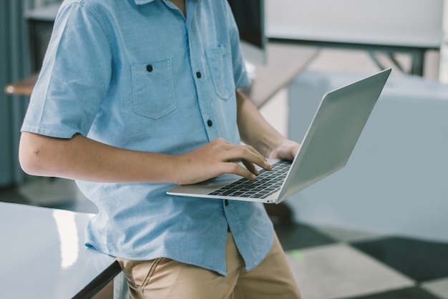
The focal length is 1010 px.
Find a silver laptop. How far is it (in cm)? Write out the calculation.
Pixel: (310, 154)
Endpoints: (179, 195), (390, 70)
Size in the image = √((390 − 179)² + (195 − 70)²) = 245 px
True size ≈ 42.8 cm
Distance = focal length × true size / size in the image = 1010 × 42.8 / 245 = 176.4 cm
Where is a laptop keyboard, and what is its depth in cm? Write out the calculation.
Pixel: (258, 185)
Endpoints: (209, 194), (288, 170)
Size in the image = √((288 − 209)² + (194 − 170)²) = 83 px
True size ≈ 14.9 cm
Distance = focal length × true size / size in the image = 1010 × 14.9 / 83 = 181.3 cm
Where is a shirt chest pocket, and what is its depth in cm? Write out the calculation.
Pixel: (153, 89)
Endpoints: (152, 62), (154, 118)
Size in the image = √((154 − 152)² + (118 − 62)²) = 56 px
True size ≈ 9.9 cm
Distance = focal length × true size / size in the image = 1010 × 9.9 / 56 = 178.6 cm
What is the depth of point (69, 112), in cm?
169.9
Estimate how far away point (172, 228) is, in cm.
181.9
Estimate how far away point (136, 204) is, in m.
1.83
